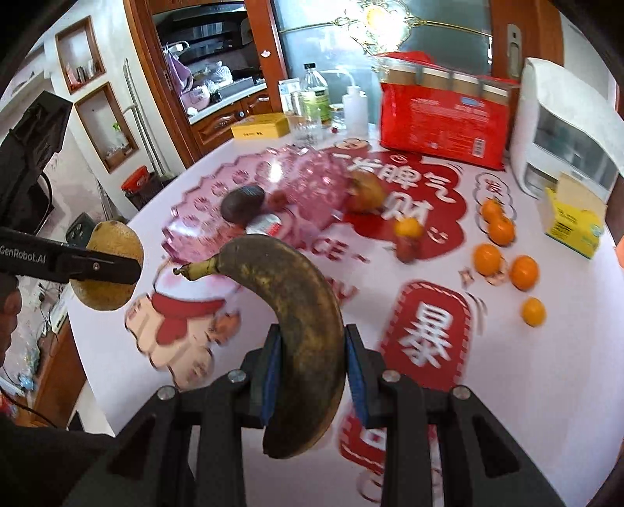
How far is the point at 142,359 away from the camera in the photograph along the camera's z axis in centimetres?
24.9

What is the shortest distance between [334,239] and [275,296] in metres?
0.22

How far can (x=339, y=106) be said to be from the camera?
528mm

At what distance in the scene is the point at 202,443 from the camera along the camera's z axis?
0.05 meters

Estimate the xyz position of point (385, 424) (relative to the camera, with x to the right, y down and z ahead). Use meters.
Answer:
(0.024, 0.052, 0.065)

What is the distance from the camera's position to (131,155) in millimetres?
1141

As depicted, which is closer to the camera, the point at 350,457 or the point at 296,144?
the point at 350,457

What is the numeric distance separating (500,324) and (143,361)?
455mm

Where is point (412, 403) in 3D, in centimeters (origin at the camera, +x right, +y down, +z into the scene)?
(3.1, 4.2, 6.2)

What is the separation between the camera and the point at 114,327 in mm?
288

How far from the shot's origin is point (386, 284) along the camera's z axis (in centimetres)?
26.7

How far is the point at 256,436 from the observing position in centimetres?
18.6

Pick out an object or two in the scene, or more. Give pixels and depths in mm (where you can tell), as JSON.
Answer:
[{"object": "lychee", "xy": [408, 248], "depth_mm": 262}, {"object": "white appliance", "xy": [562, 129]}, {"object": "apple", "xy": [365, 191], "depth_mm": 303}, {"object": "flat yellow box", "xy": [259, 127], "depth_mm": 580}, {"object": "red package", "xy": [441, 129], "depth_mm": 366}, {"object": "brown overripe banana", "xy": [296, 304], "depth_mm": 110}]

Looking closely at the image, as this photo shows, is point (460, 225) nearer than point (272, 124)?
Yes

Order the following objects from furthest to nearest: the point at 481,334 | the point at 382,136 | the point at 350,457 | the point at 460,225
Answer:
the point at 382,136
the point at 460,225
the point at 481,334
the point at 350,457

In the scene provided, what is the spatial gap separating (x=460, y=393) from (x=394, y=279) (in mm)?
215

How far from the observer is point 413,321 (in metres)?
0.23

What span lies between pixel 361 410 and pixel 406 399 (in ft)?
0.05
